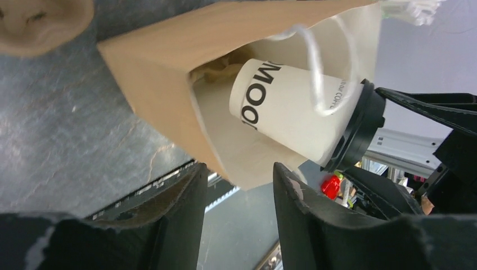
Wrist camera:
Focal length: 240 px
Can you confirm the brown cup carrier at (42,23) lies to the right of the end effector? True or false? False.
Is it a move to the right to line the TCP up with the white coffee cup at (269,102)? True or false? True.
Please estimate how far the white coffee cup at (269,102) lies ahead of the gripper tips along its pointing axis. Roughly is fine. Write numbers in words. Seven centimetres.
